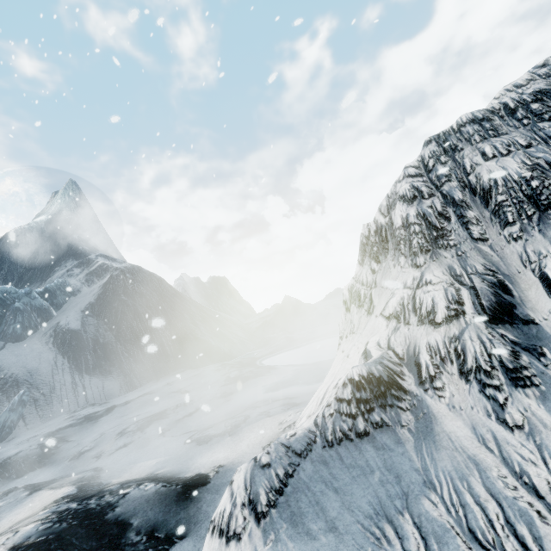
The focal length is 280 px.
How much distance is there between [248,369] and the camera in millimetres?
12641

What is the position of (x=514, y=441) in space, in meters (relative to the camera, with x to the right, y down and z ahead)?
(1.79, 1.24, 2.07)

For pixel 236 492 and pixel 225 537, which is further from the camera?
pixel 236 492

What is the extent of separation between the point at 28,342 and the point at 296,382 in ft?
64.4

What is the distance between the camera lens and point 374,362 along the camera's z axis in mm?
2941

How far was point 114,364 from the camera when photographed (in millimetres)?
17938

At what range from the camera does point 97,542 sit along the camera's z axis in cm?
314

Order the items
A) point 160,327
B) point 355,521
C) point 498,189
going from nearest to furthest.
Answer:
1. point 355,521
2. point 498,189
3. point 160,327

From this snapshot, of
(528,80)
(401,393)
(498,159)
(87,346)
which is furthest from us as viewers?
(87,346)

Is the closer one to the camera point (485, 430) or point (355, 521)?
point (355, 521)

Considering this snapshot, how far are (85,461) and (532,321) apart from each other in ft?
31.6

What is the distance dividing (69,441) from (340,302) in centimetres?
2842

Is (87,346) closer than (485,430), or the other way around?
(485,430)

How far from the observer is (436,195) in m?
4.35

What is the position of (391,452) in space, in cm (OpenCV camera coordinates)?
(97, 149, 232)

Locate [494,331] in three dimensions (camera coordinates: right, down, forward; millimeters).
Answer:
(2139, 550, 2689)

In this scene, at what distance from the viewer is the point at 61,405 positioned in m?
14.4

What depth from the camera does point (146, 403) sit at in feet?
40.8

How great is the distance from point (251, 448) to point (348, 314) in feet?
9.84

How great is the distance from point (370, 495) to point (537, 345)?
2031mm

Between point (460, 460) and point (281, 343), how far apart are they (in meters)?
17.5

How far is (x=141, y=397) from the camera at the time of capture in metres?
13.4

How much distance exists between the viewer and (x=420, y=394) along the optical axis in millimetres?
2639
